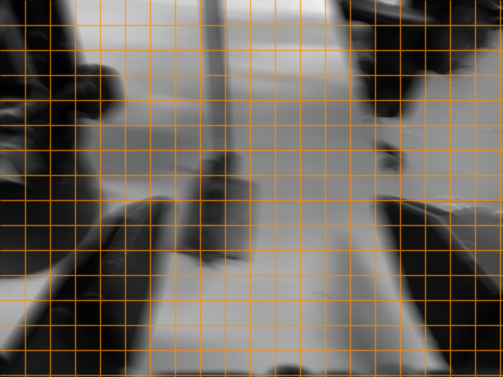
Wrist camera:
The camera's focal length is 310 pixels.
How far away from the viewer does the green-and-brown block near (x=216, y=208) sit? 11.4 cm
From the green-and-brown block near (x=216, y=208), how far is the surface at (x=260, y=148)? 5.8 cm
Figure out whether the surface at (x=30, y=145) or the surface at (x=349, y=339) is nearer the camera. the surface at (x=30, y=145)
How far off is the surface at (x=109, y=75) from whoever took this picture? 8.7 cm
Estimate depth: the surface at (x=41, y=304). 5.8 cm
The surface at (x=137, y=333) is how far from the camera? 7.6 cm
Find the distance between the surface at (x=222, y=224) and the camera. 10.8 cm
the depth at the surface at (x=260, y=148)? 16.2 cm
